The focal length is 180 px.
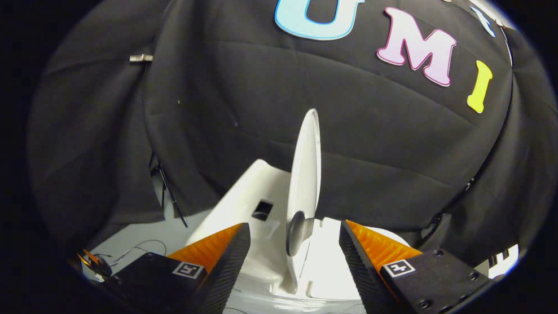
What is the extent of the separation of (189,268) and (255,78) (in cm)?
65.0

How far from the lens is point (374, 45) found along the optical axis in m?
0.45

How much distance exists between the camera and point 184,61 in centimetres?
59.2

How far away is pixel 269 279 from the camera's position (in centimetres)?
22.6

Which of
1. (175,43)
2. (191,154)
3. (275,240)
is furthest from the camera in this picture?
(191,154)

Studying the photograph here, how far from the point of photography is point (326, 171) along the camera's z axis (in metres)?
0.74

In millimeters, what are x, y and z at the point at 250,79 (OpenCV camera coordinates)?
(-108, -315, 600)

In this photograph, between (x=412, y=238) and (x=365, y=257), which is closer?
(x=365, y=257)

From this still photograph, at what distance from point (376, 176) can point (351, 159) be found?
161mm

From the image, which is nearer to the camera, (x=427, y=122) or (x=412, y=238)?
(x=427, y=122)

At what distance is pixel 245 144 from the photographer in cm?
74.6

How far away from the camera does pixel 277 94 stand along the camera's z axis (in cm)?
61.7

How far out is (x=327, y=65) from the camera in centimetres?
53.0

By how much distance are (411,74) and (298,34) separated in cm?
43.6

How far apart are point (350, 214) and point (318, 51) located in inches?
34.01

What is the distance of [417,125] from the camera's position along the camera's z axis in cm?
57.3

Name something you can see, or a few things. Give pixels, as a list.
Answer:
- toilet lid (304, 168)

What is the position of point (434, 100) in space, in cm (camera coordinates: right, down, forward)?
(60.4, -25.4, 50.3)
